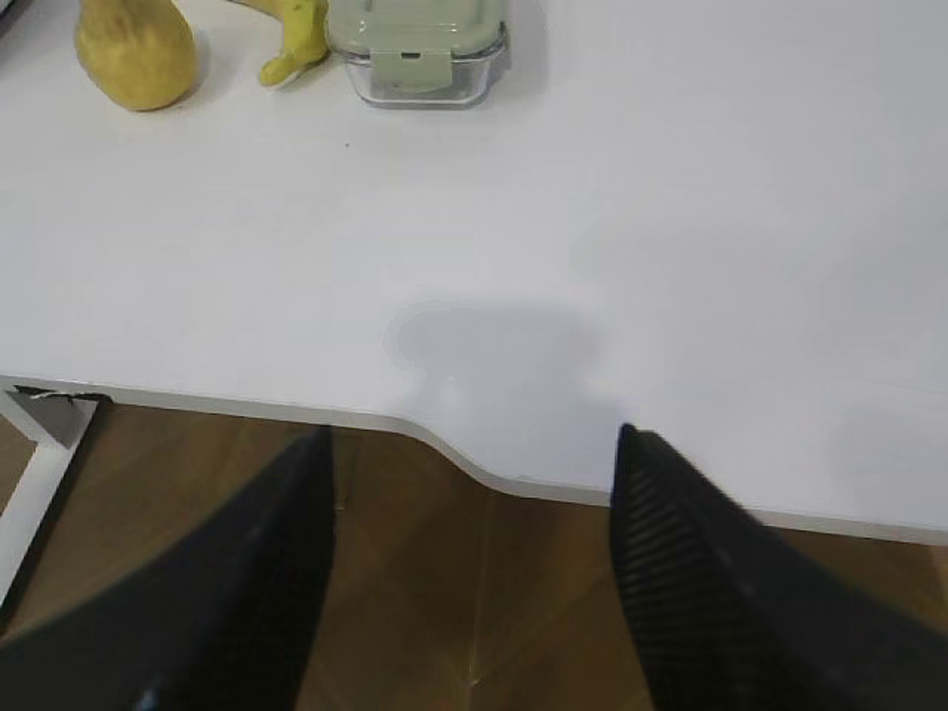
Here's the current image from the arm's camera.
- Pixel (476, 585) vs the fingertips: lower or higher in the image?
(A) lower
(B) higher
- (A) lower
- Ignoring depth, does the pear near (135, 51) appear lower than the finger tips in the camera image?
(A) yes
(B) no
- (B) no
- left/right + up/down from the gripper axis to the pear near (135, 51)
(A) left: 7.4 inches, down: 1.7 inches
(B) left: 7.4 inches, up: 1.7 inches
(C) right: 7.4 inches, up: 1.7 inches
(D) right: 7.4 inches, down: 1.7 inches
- (B) left: 7.4 inches, up: 1.7 inches
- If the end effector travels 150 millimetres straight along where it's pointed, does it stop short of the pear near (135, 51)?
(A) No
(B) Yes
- (B) Yes
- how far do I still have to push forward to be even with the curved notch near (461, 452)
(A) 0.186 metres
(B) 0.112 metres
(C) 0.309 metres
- (A) 0.186 metres
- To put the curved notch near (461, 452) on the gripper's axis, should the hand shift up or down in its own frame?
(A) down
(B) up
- (A) down
